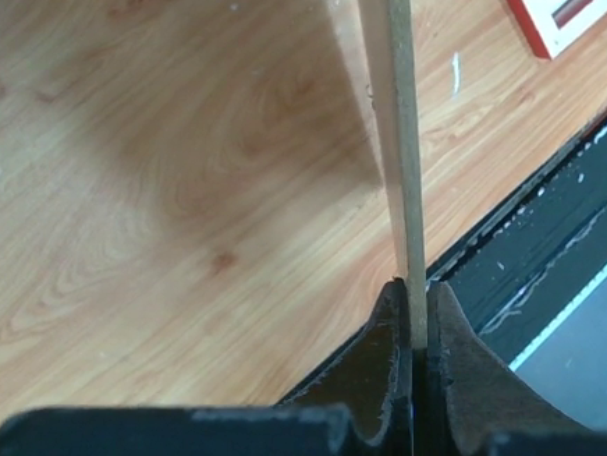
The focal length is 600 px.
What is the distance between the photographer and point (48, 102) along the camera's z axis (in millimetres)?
364

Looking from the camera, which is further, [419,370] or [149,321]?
[149,321]

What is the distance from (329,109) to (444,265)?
0.537ft

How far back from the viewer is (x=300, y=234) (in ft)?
1.422

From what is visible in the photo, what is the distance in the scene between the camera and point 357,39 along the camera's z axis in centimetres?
39.9

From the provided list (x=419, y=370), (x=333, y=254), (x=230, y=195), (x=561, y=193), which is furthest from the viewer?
(x=561, y=193)

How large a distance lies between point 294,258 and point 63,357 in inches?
6.13

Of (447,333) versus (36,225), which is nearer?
(447,333)

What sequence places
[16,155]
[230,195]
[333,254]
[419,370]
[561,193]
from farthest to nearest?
[561,193] > [333,254] > [230,195] > [16,155] > [419,370]

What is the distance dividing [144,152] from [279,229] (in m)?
0.099

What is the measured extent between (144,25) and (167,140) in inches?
2.62

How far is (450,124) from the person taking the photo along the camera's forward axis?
0.439m

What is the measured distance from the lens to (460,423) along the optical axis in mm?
65

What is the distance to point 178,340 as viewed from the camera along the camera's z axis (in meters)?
0.433

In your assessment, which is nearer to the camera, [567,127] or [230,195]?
[230,195]

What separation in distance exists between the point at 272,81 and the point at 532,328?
0.321 metres

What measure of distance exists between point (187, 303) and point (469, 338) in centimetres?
34.4

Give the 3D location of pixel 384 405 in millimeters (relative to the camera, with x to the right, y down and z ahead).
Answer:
(10, 22, 76)

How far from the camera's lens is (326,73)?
401 millimetres

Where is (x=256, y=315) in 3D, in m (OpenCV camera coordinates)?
(-0.031, 0.062, 0.444)

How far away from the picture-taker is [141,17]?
0.362 m

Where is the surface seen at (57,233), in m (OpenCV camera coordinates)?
(-0.141, 0.003, 0.389)

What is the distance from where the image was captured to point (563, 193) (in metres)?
0.491
